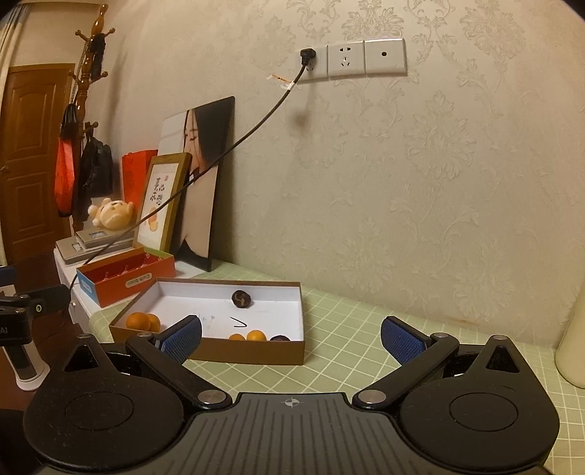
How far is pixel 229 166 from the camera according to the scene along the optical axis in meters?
0.741

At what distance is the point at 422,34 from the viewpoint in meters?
0.368

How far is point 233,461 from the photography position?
0.038m

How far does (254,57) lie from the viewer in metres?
0.600

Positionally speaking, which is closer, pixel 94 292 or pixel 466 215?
pixel 466 215

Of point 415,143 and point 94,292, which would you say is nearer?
point 415,143

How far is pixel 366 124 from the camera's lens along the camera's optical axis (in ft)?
1.644

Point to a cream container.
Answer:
(573, 351)

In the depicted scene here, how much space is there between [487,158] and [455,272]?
23.0cm

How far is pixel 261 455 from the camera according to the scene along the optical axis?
4.0 centimetres

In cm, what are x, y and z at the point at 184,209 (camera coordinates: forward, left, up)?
(78.7, 33.0, 13.5)

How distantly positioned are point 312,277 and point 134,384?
621 millimetres

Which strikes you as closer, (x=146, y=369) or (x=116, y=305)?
(x=146, y=369)

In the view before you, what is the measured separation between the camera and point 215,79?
696 mm

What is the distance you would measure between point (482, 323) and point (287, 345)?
404 millimetres

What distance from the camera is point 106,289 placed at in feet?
1.684

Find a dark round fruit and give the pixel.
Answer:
[240, 298]

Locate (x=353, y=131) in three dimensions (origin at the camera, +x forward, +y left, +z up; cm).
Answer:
(52.1, -12.8, 25.3)

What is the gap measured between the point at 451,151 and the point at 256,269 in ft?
1.900
